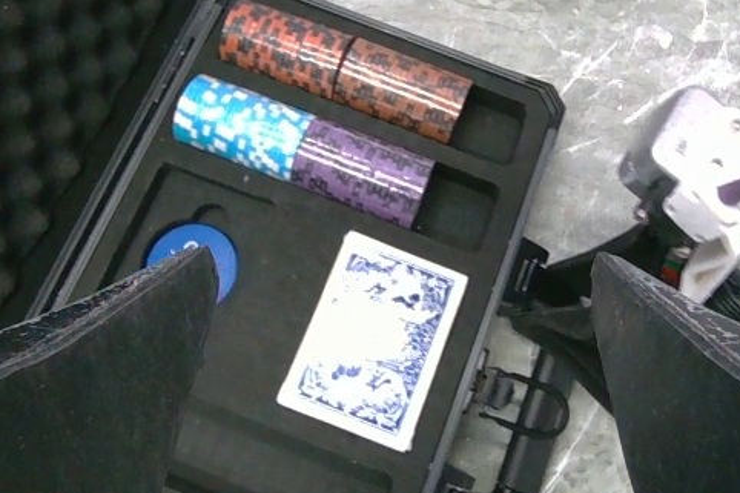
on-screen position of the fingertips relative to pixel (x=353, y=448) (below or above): above
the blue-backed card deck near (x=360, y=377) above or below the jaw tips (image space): below
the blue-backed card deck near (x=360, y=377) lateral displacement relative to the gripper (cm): 2.7 to the left
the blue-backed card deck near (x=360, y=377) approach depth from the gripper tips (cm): 5.1
